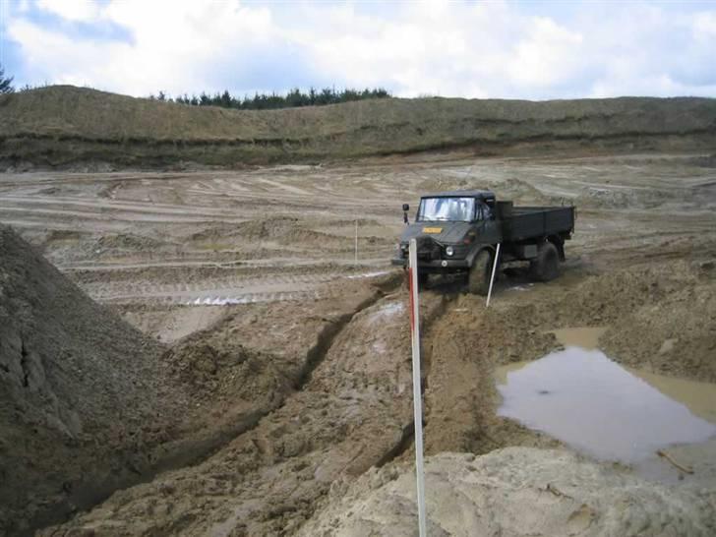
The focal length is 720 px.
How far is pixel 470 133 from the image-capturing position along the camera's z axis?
41188 millimetres

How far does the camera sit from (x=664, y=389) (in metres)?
8.96

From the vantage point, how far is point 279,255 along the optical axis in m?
17.3

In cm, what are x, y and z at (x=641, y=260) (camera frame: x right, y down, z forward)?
(686, -20, 1730)

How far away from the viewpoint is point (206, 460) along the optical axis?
21.5 ft

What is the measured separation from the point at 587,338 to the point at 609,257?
7.34 m

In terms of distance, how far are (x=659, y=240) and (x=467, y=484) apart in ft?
53.9

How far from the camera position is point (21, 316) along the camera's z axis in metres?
6.28

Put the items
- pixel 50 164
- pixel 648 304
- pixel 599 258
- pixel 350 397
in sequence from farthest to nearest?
pixel 50 164 → pixel 599 258 → pixel 648 304 → pixel 350 397

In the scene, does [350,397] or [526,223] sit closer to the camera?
[350,397]

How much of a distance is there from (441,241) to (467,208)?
102cm

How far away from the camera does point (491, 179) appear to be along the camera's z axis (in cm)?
2772

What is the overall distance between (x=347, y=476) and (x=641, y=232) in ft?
55.9

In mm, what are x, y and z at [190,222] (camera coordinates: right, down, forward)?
(-4769, -1301, 20344)

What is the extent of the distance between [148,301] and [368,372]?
5822 millimetres

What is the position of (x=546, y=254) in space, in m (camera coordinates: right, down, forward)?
(3.92, -0.30, 14.88)

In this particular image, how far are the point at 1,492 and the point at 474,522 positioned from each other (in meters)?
3.28

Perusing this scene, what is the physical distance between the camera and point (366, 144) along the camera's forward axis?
129 ft

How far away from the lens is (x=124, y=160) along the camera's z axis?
107 ft

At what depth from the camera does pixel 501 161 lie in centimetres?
3634

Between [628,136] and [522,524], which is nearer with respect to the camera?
[522,524]

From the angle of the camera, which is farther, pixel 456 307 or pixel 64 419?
pixel 456 307

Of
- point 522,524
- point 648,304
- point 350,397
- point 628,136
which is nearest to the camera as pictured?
point 522,524
